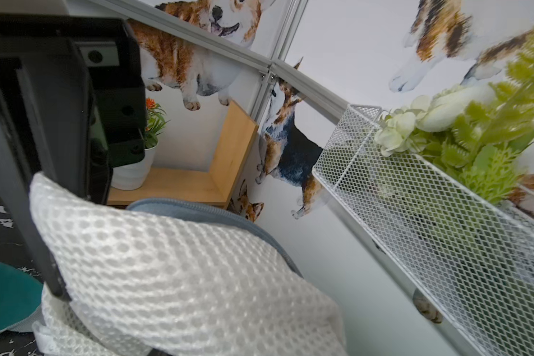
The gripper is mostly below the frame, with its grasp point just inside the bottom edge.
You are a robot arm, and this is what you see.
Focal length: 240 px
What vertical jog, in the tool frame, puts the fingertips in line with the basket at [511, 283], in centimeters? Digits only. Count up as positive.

-6.7

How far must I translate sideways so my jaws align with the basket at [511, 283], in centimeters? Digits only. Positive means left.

-24.9

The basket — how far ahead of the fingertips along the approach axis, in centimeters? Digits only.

11.4

